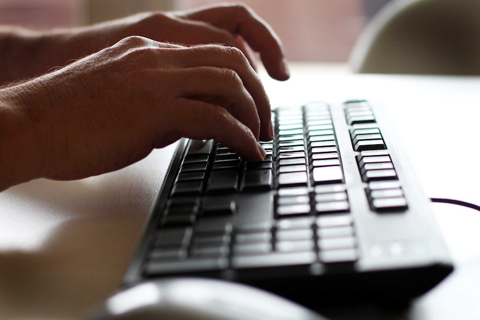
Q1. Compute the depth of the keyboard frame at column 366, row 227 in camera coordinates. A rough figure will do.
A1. Around 38 cm.

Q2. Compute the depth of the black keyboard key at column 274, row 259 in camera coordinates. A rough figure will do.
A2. Around 36 cm.

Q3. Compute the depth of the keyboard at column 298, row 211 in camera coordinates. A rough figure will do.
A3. Around 40 cm.

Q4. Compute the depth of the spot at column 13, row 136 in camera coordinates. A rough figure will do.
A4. Around 45 cm.

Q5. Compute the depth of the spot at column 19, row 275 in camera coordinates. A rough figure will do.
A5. Around 41 cm.

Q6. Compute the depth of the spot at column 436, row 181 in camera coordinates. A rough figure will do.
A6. Around 50 cm.

